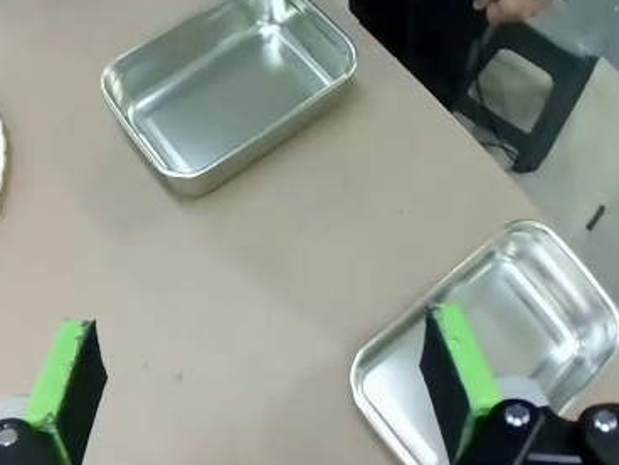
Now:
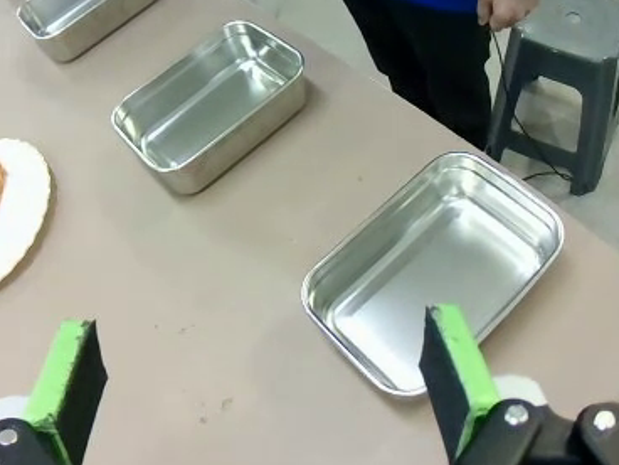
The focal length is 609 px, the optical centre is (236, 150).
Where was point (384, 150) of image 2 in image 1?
[429, 180]
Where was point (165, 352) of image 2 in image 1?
[158, 400]
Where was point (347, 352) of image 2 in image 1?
[387, 440]
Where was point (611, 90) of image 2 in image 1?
[583, 83]
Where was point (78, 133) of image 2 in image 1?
[42, 78]
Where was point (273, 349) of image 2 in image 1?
[290, 412]
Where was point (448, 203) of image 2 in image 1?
[497, 262]
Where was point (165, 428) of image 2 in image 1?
out of view
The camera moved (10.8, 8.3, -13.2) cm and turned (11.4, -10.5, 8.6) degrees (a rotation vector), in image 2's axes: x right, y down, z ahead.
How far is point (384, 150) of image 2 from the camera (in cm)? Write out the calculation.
In image 1: (429, 180)
Lens distortion: too large to triangulate
Estimated depth ≈ 55.5 cm
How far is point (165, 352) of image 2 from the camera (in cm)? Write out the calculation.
In image 1: (158, 400)
Lens distortion: too large to triangulate
Estimated depth ≈ 49.3 cm
